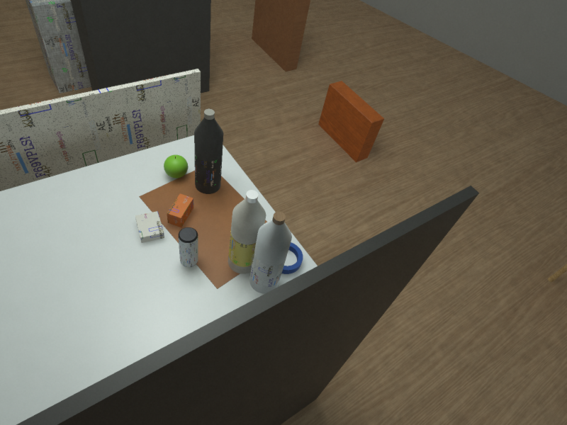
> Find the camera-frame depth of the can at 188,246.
It's about 112.1 cm away.
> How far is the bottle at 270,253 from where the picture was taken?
Its depth is about 103.1 cm.
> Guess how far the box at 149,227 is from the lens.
Estimated at 124.0 cm.
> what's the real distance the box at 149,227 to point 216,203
approx 23.7 cm
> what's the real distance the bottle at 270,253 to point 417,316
132.6 cm
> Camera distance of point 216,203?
About 137.4 cm from the camera.
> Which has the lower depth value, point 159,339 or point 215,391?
I'd say point 215,391.
